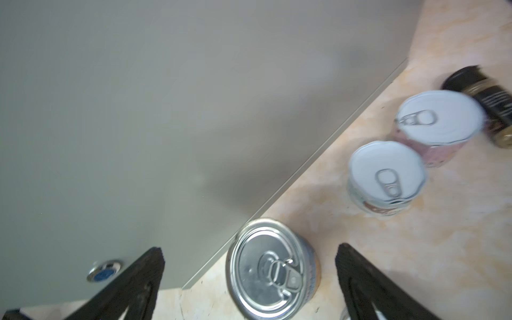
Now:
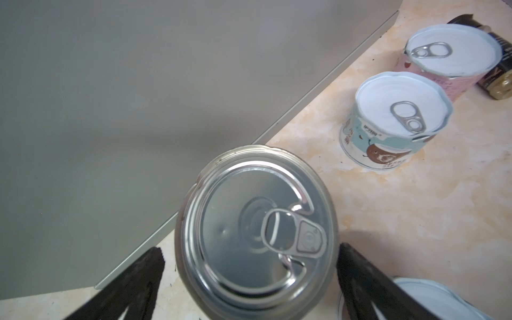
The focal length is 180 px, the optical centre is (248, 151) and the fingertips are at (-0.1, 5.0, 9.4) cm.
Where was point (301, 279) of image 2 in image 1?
[288, 303]
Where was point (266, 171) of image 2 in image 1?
[273, 236]
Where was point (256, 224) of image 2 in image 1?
[267, 268]
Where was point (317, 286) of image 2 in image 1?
[294, 308]
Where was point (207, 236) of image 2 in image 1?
[241, 272]
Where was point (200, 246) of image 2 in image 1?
[238, 277]
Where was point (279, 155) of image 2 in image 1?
[280, 226]
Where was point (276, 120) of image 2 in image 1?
[295, 171]
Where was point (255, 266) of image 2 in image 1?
[265, 292]
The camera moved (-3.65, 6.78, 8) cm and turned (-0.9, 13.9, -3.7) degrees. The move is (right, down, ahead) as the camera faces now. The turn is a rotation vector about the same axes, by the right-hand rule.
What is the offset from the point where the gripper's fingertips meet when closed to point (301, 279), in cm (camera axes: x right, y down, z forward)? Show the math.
Match in image 1: (288, 303)
Lens distortion: small
With the camera's turn undone = (288, 303) rotated by (0.9, -13.9, 3.7) degrees = (234, 296)
Parallax in x = 234 - 301 = -67 px
Pixels from centre = 234 - 248 = -14 px
Depth = (focal length * move right - pixels from centre * move ahead) / parallax = (180 * (-3.65) - (-14) * 8) / (-67) = (-657 - (-112)) / (-67) = -545 / (-67) = 8.1 cm
Right of the camera ~ 2.4 cm
Down from the camera ~ 5.4 cm
From the fingertips = (right, down, depth) - fingertips = (2.4, 5.4, 8.1) - (-0.1, 5.0, 9.4) = (2.5, 0.4, -1.3) cm
If I closed now, would that point be between the fingertips? maybe
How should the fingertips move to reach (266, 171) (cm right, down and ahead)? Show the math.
Match in image 1: (273, 236)
Lens distortion: small, but non-square pixels can throw off triangulation
Depth by eye ~ 9.7 cm
Right of the camera = (x - centre x) * depth / focal length = (266 - 248) * 9.7 / 180 = 1.0 cm
Down from the camera = (y - centre y) * depth / focal length = (171 - 151) * 9.7 / 180 = 1.1 cm
From the fingertips = (right, down, depth) - fingertips = (1.0, 1.1, 9.7) - (-0.1, 5.0, 9.4) = (1.1, -3.9, 0.3) cm
If I closed now, would that point be between the fingertips? no
